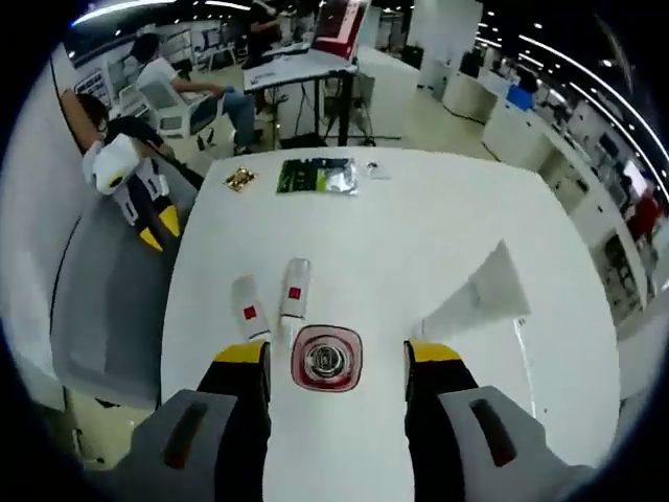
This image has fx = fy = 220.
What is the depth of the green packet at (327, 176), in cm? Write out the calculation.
Physical size ≈ 15.8 cm
Edges: (279, 176), (355, 176)
Apparent size = 355 - 279 = 76 px
Depth = focal length * physical size / apparent size = 220 * 15.8 / 76 = 45.7 cm
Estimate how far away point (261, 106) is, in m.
2.116
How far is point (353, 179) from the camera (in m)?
0.434
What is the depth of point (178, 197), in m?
0.352
